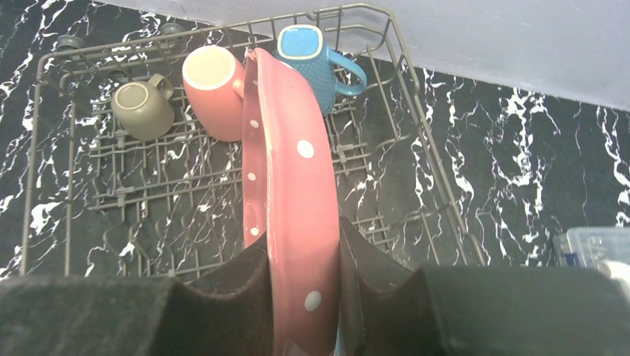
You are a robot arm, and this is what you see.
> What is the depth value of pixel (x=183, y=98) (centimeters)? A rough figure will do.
That's 46 centimeters.
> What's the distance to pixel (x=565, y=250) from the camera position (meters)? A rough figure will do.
0.37 meters, roughly.
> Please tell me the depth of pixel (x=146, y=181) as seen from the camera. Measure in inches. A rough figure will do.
That's 17 inches.
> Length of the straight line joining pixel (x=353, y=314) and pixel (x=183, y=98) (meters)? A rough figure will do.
I'd say 0.45 meters.
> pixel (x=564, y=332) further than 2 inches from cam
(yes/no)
no
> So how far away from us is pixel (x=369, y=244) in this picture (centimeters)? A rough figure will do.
Estimated at 10 centimeters.
